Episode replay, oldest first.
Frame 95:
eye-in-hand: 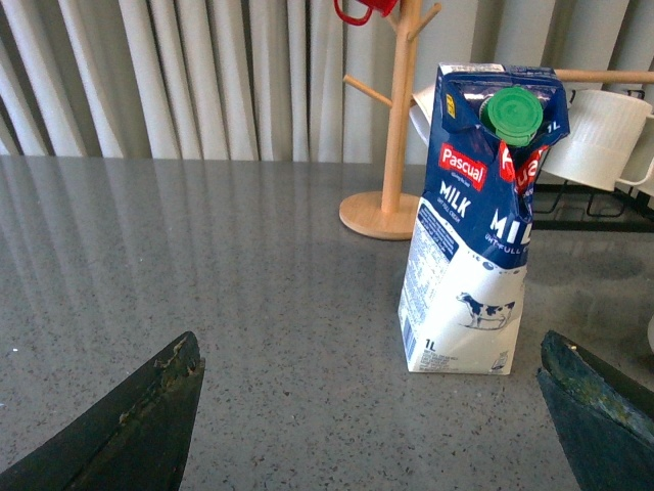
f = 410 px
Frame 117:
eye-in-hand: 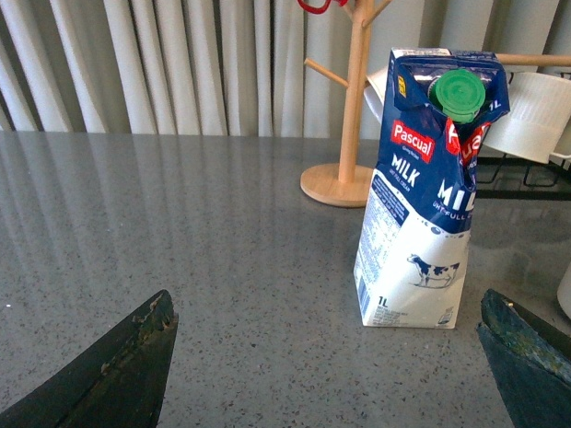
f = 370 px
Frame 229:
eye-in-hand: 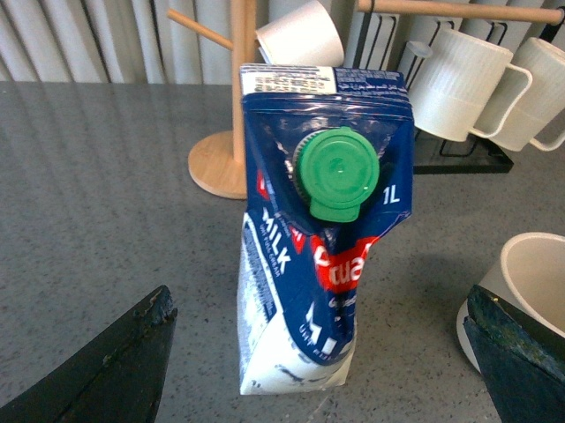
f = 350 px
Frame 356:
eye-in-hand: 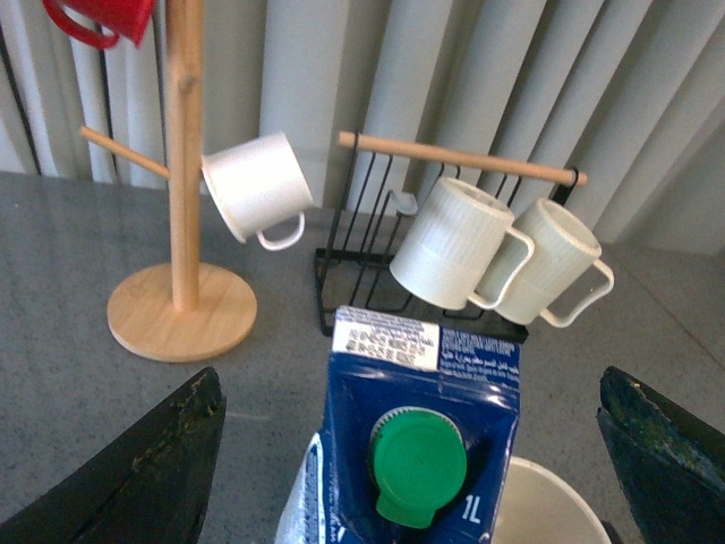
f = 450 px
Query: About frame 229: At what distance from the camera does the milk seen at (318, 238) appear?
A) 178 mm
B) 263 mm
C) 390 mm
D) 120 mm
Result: D)
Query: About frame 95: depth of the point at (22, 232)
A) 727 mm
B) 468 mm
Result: B)
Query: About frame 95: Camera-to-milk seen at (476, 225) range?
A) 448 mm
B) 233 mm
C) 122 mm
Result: B)
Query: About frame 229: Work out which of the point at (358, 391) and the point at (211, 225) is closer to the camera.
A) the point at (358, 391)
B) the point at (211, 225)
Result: A)
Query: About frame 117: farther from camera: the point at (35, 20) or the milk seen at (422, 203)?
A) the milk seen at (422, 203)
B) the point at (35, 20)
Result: B)
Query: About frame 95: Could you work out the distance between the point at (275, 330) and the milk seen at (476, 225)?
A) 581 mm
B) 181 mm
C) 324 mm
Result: B)
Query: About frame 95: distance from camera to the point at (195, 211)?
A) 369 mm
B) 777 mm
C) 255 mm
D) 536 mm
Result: D)
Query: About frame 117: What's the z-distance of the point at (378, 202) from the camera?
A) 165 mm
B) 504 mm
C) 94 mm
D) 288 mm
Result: D)
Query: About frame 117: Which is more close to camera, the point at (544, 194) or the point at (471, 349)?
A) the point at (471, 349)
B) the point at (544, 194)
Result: A)
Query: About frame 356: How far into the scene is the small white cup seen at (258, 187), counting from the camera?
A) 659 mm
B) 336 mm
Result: B)
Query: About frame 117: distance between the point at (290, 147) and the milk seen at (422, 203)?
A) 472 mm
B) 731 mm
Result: A)
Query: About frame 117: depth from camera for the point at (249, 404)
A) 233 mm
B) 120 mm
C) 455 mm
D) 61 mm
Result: A)
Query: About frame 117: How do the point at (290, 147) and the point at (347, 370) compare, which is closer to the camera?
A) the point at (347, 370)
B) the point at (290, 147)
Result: A)
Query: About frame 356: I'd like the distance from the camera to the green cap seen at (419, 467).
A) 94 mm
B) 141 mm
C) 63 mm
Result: B)
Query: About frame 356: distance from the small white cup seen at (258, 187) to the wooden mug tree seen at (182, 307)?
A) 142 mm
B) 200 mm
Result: A)
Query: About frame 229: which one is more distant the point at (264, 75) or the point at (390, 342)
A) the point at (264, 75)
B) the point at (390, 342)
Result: B)
